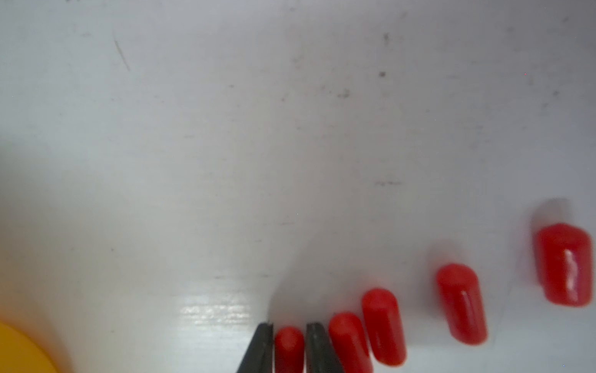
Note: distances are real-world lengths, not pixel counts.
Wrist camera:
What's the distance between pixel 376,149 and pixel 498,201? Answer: Just about 0.042 metres.
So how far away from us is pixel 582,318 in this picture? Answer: I'd estimate 0.094 metres.
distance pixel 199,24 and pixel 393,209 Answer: Best guess: 0.083 metres.
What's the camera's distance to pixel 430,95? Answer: Roughly 0.082 metres from the viewpoint.
